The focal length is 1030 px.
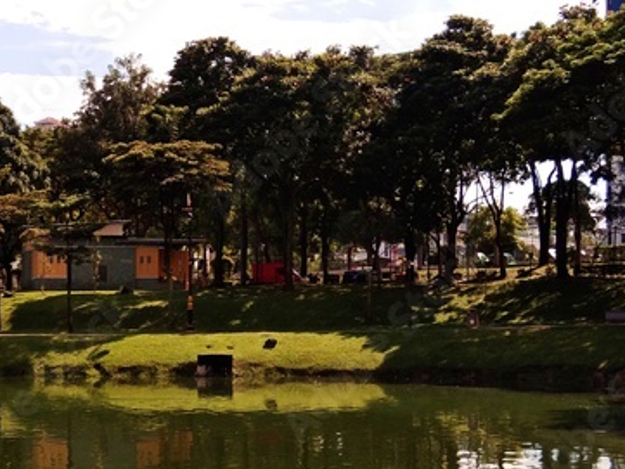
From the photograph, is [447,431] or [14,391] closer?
[447,431]

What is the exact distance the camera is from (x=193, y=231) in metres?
77.4

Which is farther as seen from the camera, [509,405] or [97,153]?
[97,153]

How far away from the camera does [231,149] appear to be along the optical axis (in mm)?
63372

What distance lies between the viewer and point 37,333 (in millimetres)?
56577

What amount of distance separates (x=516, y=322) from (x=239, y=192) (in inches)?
749

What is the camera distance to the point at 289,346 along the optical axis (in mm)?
48341

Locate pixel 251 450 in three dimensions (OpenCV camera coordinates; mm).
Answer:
(-1578, 5592, 26214)

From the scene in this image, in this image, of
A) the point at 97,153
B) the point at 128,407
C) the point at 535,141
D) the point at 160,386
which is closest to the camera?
the point at 128,407

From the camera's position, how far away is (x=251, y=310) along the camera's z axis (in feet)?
200

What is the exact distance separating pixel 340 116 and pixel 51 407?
32.1 meters

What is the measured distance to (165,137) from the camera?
64.5 meters

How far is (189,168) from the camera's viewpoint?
56.4 m

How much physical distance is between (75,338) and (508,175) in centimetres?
3121

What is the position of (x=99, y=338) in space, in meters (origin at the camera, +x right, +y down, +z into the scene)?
(-10.89, 5.29, 51.36)

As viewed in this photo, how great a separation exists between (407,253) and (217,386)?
2564 centimetres

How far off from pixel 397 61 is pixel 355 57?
2.58 m

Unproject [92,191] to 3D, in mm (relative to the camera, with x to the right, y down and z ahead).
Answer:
(-15374, -3038, 70661)

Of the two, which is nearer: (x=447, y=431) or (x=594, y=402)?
(x=447, y=431)

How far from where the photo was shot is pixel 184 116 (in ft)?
219

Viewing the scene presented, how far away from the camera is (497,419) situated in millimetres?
32631

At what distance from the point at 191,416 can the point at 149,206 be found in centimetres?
3032

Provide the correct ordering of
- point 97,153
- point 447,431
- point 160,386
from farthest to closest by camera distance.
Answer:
1. point 97,153
2. point 160,386
3. point 447,431
